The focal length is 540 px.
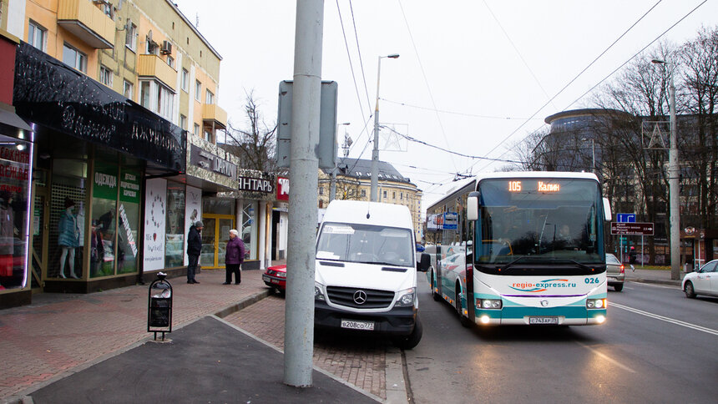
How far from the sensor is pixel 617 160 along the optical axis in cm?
4250

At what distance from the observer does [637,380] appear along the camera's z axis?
677 centimetres

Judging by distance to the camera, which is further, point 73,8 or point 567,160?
point 567,160

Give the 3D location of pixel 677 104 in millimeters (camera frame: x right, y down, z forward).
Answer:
(19325, -5901, 32562)

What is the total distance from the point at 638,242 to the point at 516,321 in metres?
55.7

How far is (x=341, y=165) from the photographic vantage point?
36531 millimetres

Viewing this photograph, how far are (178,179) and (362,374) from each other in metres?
12.0

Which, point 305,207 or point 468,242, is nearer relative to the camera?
point 305,207

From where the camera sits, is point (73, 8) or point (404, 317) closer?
point (404, 317)

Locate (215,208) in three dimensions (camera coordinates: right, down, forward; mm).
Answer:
(-6378, 279, 23906)

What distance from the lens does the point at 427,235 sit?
22234mm

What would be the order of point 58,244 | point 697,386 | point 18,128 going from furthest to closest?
point 58,244 → point 18,128 → point 697,386

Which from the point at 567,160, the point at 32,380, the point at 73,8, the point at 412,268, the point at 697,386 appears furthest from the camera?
the point at 567,160

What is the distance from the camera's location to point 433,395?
6230 mm

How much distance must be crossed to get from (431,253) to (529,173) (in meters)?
8.88

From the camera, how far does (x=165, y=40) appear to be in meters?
23.9

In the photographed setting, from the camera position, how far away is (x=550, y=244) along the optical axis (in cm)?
961

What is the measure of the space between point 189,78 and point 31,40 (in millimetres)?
11399

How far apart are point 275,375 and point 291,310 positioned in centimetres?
92

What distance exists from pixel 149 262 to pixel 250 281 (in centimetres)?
367

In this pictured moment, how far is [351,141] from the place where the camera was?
3412 cm

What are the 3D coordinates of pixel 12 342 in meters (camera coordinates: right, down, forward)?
(-4.29, 1.74, 6.64)

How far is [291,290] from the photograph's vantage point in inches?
218
